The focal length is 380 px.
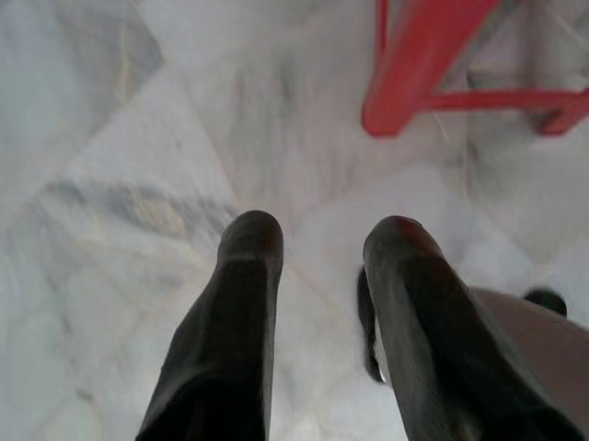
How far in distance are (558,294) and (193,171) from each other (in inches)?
25.46

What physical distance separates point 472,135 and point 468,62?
12.5 centimetres

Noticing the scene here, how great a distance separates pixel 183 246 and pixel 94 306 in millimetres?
203

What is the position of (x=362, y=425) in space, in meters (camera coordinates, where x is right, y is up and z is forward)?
(0.108, -0.343, 0.616)

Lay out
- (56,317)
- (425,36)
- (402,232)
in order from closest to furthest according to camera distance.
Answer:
(402,232)
(425,36)
(56,317)

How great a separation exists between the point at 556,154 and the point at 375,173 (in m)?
0.297

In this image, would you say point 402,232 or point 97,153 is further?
point 97,153

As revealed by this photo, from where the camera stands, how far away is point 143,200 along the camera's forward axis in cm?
67.2

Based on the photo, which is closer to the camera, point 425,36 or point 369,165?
point 425,36

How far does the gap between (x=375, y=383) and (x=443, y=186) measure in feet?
1.138

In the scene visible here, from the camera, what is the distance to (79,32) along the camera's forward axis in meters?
0.720

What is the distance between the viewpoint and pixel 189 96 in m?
0.673

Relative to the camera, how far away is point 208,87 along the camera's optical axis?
0.670 m

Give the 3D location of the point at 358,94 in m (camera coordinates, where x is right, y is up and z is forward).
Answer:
(0.105, 0.217, 0.638)

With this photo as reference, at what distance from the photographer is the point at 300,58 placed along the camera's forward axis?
65.4 cm

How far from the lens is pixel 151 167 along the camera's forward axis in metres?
0.674

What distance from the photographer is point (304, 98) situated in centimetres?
65.0

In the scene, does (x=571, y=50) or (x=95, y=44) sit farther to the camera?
(x=95, y=44)

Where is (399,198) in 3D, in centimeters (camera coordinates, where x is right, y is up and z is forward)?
(17.2, 3.6, 62.5)

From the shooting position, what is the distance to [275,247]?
92 mm

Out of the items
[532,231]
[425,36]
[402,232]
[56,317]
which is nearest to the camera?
[402,232]

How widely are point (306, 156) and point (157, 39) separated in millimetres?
358

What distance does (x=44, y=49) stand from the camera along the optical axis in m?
0.738
